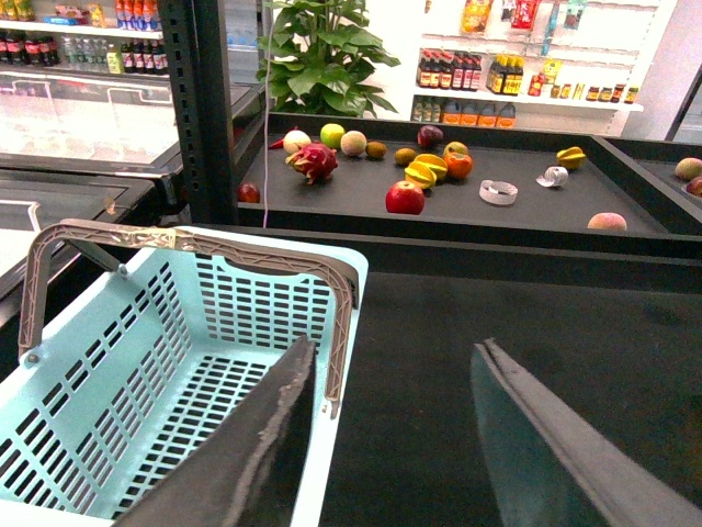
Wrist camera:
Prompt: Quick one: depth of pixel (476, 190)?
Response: 127.8 cm.

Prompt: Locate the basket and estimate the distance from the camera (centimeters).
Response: (166, 374), 58.6 cm

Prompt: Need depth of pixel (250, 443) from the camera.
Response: 7.2 cm.

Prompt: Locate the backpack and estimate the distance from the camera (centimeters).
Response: The camera can't see the backpack from here.

